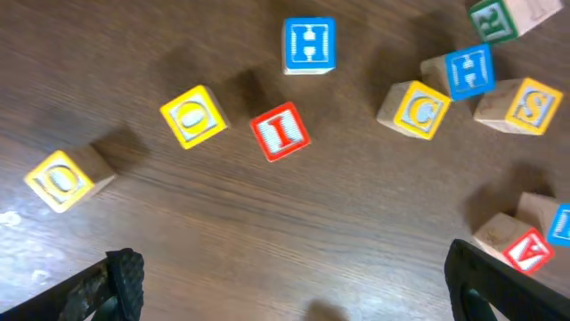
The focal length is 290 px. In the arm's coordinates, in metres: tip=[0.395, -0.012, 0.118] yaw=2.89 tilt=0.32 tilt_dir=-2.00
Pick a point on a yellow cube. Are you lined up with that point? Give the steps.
Yellow cube: pixel (517, 108)
Where the gripper would land: (273, 182)
Gap right in the image: about 0.164 m
Gap up in the image: about 0.058 m
Image right, in the arm's axes = (cos(yaw), sin(yaw)) = (cos(2.89), sin(2.89)) = (-0.969, 0.249)
Image up, in the arm's axes = (-sin(yaw), cos(yaw)) = (-0.249, -0.969)
Move = gap right * image right + gap up * image up = 0.164 * (-0.969, 0.249) + 0.058 * (-0.249, -0.969) = (-0.173, -0.015) m
Target = tip + move = (0.395, -0.012) + (-0.173, -0.015) = (0.222, -0.027) m
Distance to move = sqrt((-0.173)^2 + (-0.015)^2) = 0.174 m
Lined up (within 0.02 m)? 0.174 >= 0.02, so no
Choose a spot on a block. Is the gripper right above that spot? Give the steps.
Block: pixel (309, 32)
Where the gripper would land: (273, 182)
Gap right in the image: about 0.020 m
Gap up in the image: about 0.100 m
Image right, in the arm's axes = (cos(yaw), sin(yaw)) = (cos(2.89), sin(2.89)) = (-0.969, 0.249)
Image up, in the arm's axes = (-sin(yaw), cos(yaw)) = (-0.249, -0.969)
Move = gap right * image right + gap up * image up = 0.020 * (-0.969, 0.249) + 0.100 * (-0.249, -0.969) = (-0.044, -0.092) m
Target = tip + move = (0.395, -0.012) + (-0.044, -0.092) = (0.351, -0.104) m
Distance to move = sqrt((-0.044)^2 + (-0.092)^2) = 0.102 m
Lined up (within 0.02 m)? 0.102 >= 0.02, so no
